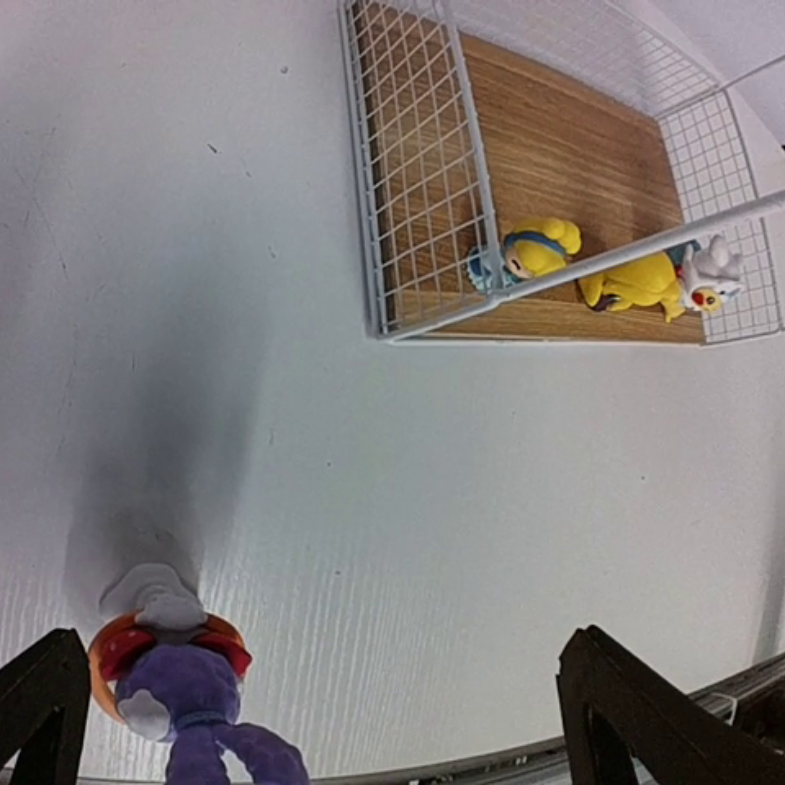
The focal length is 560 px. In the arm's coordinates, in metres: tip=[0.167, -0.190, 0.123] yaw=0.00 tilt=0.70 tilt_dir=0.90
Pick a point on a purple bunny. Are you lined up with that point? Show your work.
Purple bunny: pixel (180, 694)
Where the gripper would land if lowered vertically: (177, 546)
Offset right in the image ≈ -0.017 m
Offset up in the image ≈ -0.027 m
Image right, in the arm's axes = (cos(yaw), sin(yaw)) = (cos(0.00), sin(0.00)) = (1.000, 0.000)
Image up, in the arm's axes = (-sin(yaw), cos(yaw)) = (0.000, 1.000)
Move = offset right × image right + offset up × image up = -0.017 × (1.000, 0.000) + (-0.027) × (0.000, 1.000) = (-0.017, -0.027) m
Goal = tip + move = (0.167, -0.190) + (-0.017, -0.027) = (0.150, -0.217) m
Length of the move = √((-0.017)² + (-0.027)²) = 0.032 m
Lined up (within 0.02 m)? 0.032 ≥ 0.02, so no
